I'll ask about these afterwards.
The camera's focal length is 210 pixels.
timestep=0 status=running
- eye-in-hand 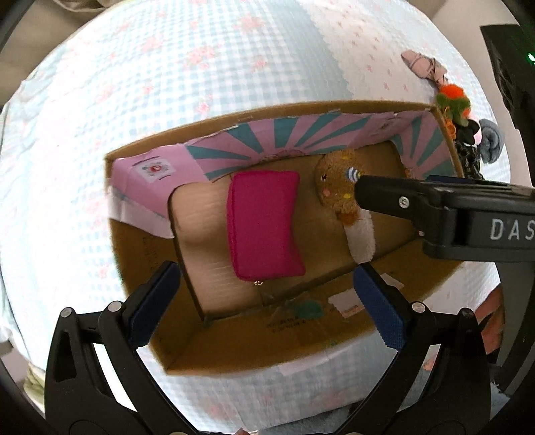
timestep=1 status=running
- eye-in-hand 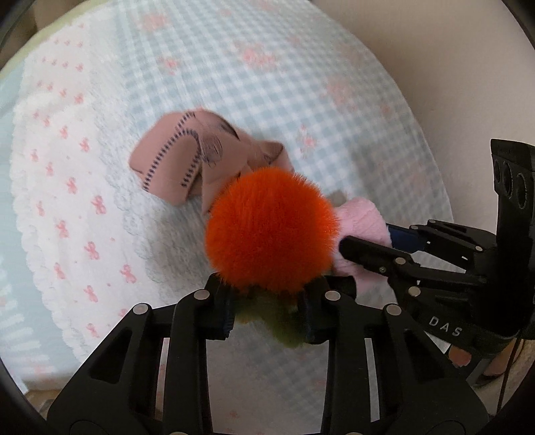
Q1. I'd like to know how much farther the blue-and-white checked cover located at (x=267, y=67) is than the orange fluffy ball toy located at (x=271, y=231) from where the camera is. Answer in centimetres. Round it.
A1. Roughly 14 centimeters.

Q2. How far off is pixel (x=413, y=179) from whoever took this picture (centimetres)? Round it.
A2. It's 25 centimeters away.

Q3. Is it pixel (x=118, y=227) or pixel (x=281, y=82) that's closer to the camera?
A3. Pretty sure it's pixel (x=118, y=227).

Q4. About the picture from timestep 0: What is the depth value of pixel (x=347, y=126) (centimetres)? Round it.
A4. Around 17 centimeters.

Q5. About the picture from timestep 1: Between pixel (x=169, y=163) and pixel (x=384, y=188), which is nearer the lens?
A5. The nearer one is pixel (x=169, y=163).

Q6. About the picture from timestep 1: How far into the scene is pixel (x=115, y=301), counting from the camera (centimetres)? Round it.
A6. It's 15 centimeters away.

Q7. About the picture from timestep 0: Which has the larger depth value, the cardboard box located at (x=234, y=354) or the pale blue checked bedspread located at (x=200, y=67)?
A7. The pale blue checked bedspread sits farther back.

